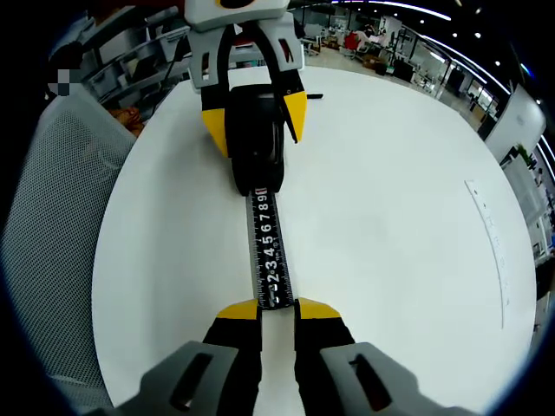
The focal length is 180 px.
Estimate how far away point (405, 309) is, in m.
0.12
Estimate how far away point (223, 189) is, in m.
0.17
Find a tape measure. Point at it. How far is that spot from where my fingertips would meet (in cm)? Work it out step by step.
Where the fingertips would meet: pixel (286, 298), depth: about 12.5 cm
Tape measure: pixel (269, 259), depth: about 13.1 cm
Ahead = object depth - fingertip depth = 13.1 - 12.5 = 0.6 cm
Right of the fingertips: about -1.2 cm
Down from the fingertips: about -2.9 cm
Total distance = sqrt(ahead^2 + right^2 + down^2) = sqrt(0.6^2 + (-1.2)^2 + (-2.9)^2) = 3.2 cm
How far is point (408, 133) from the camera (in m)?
0.25
